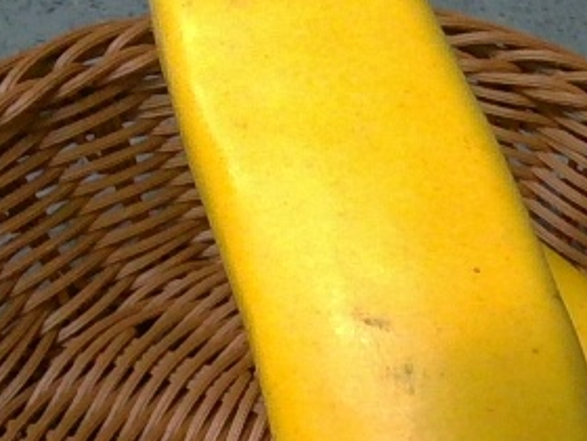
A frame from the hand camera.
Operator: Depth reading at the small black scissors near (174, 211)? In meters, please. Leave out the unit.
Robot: can't see any small black scissors
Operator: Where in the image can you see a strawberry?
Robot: no strawberry visible
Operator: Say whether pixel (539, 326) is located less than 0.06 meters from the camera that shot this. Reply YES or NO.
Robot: NO
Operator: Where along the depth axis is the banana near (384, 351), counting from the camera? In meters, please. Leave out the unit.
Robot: 0.075
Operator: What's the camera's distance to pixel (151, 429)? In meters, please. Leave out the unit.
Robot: 0.204
